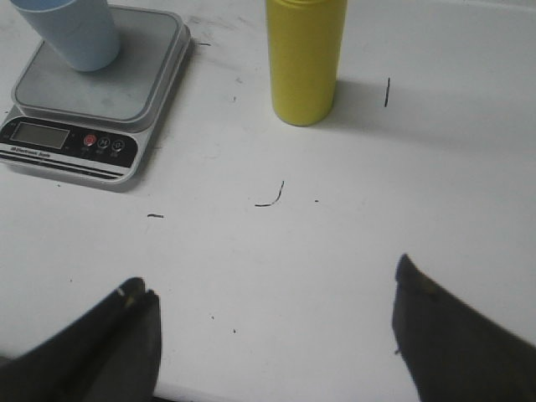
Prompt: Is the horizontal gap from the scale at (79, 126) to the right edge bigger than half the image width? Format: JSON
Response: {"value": "yes"}

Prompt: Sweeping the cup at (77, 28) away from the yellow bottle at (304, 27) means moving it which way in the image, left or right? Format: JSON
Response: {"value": "left"}

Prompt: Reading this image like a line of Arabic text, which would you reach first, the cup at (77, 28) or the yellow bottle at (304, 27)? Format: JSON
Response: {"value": "the yellow bottle"}

